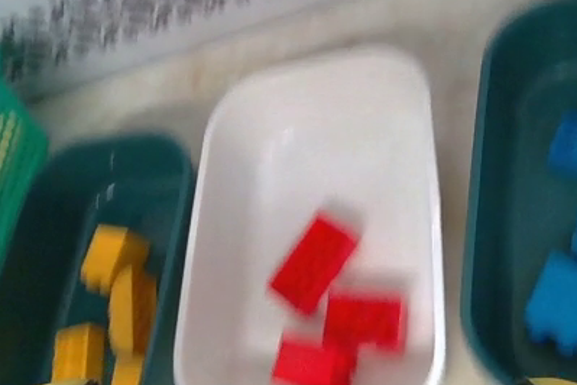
Someone faces the lens and wants the blue block located at <569, 294>. Starting from the red lego located at <317, 258>, which way should they reach, their left or right?
a: right b: left
b
Suppose the blue block located at <569, 294> is moved to where the red lego located at <317, 258> now sits. Which way does it go in the image, left or right?
a: right b: left
b
